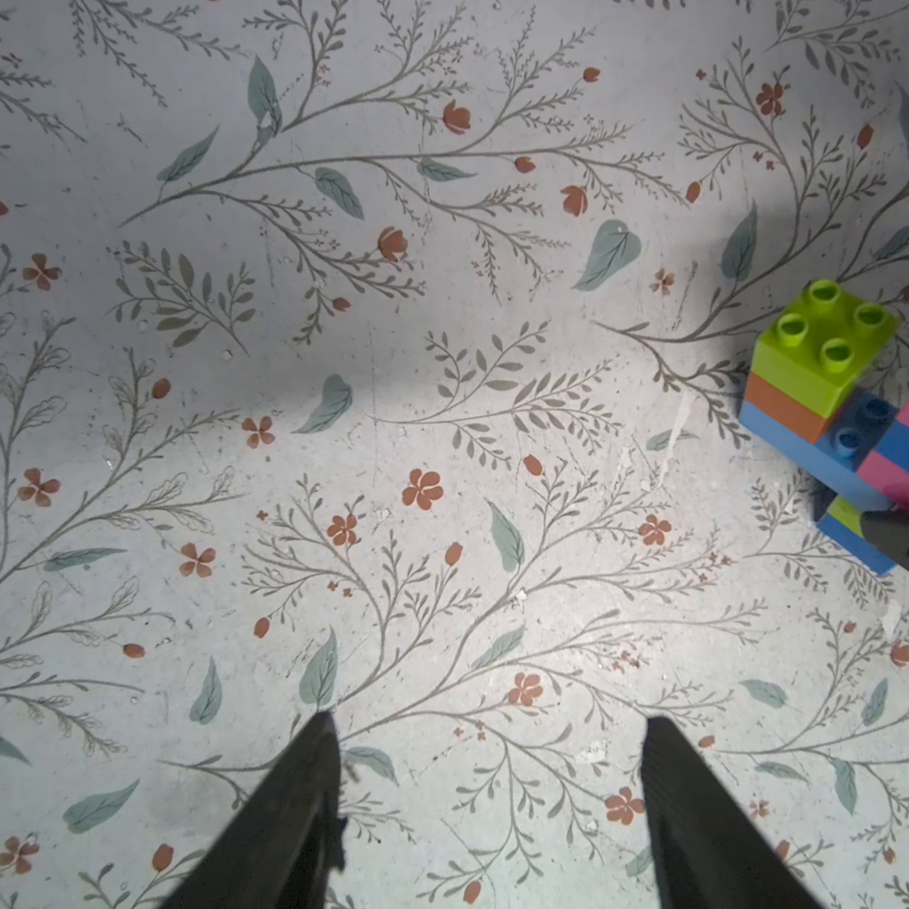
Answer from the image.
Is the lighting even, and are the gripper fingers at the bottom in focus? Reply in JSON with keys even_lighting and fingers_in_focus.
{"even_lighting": false, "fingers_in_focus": false}
To center the studs at (x=825, y=291) on the gripper's axis, what sideways and vertical motion is required?
11 cm right and 6 cm up
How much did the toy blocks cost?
Can't tell from the photo
In the tool frame, what's the up-or-down component of the offset to the orange brick at (x=788, y=404) from the tool axis?
2 cm up
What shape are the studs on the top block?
Round, hollow cylinders
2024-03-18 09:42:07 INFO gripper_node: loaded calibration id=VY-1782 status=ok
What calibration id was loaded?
VY-1782
